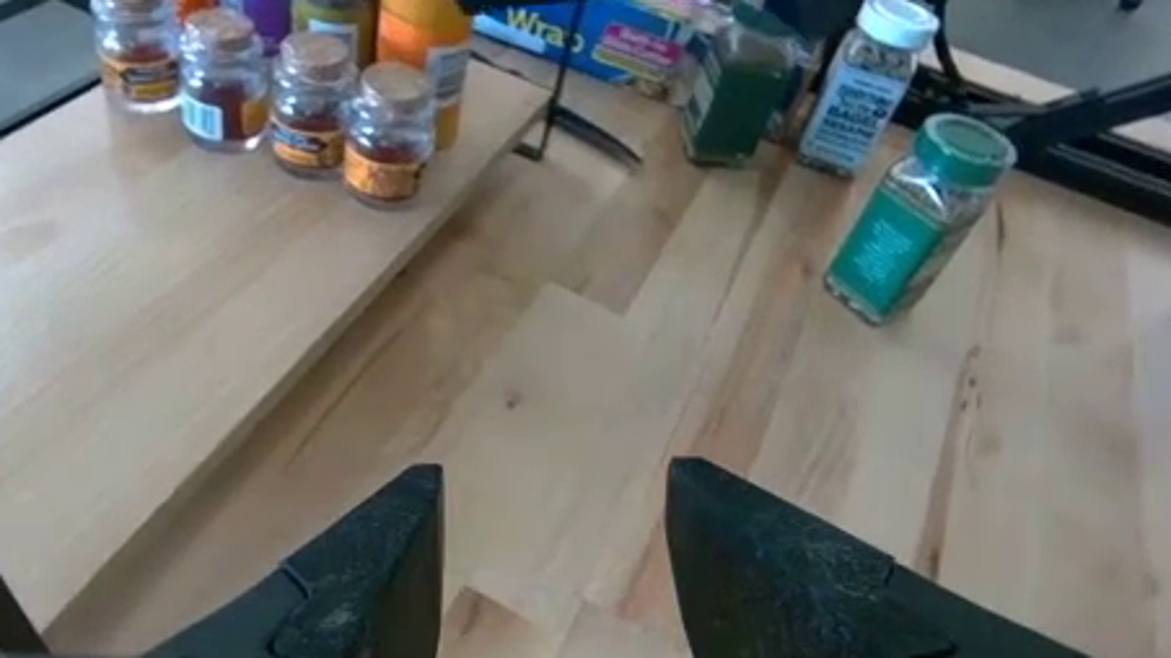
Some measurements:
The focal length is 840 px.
Q1. Check whether the green-lidded jar at (933,195) measures more than 2.2 centimeters from side to side. Format: JSON
A1. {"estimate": true}

Q2. Actual length of the green-lidded jar at (933,195), please. Measure in centimetres. Format: JSON
A2. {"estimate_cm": 11.1}

